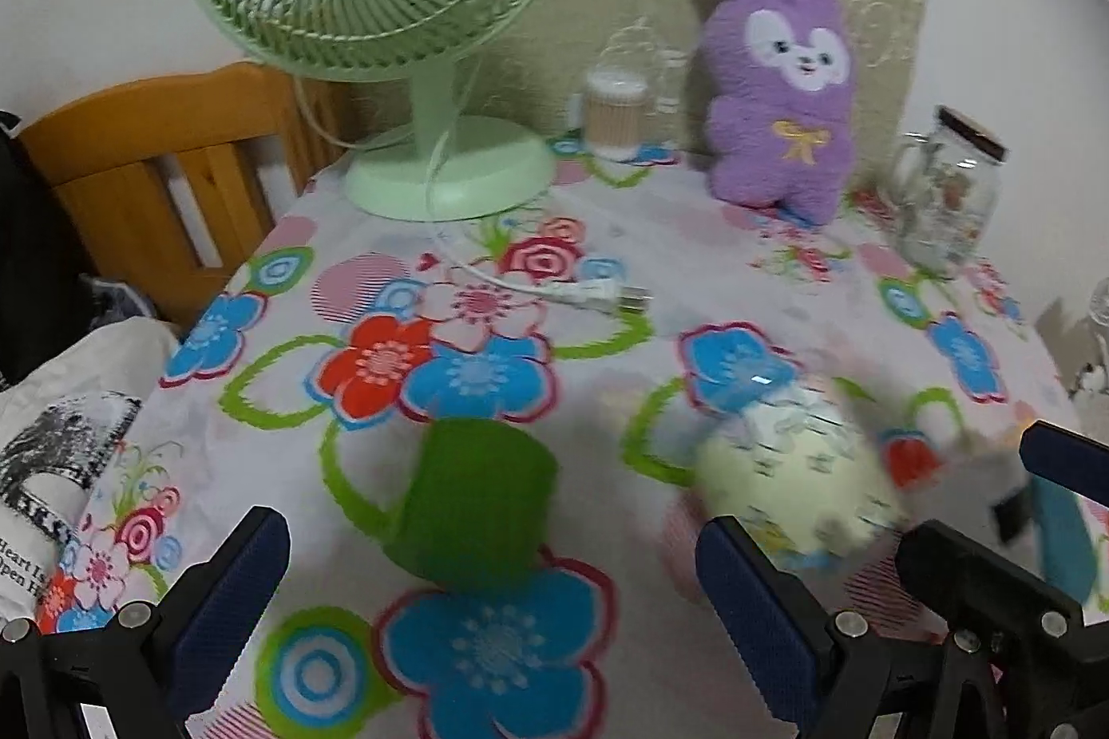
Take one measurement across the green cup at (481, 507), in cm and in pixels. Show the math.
Actual size ≈ 4.8 cm
Endpoints: (410, 479), (546, 534)
Apparent size = √((546 - 410)² + (534 - 479)²) = 147 px
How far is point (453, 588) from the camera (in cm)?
16.5
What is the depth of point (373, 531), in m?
0.19
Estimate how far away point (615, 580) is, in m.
0.17
